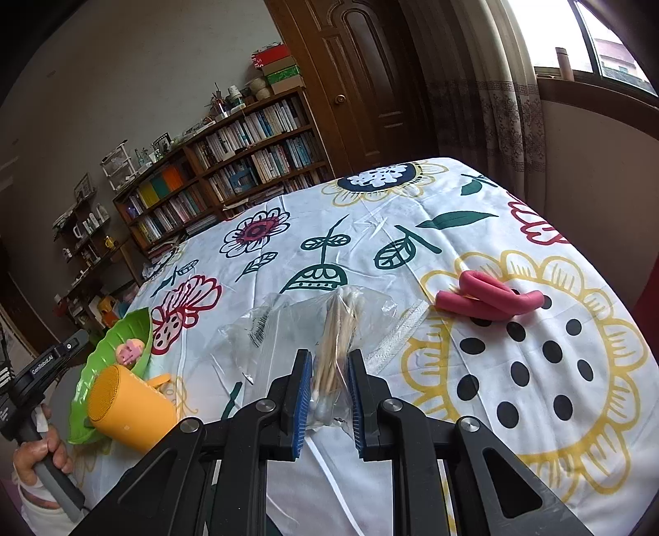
Q1. Is point (405, 299) at a shallower depth than point (292, 126)?
A1. Yes

Q2. By what amount is point (325, 126) deeper than point (345, 388)?
A2. About 1.31 m

Q3. How far off is point (266, 196) from whoever took this picture?
A3. About 1.55 m

Q4. Would you say point (227, 329) or point (281, 156) is farther from the camera?
A4. Point (281, 156)

Q5. how far between point (266, 196) and point (405, 299)
A5. About 1.54 m

Q6. Determine the distance from point (325, 126) to point (292, 126).
A6. About 0.24 m

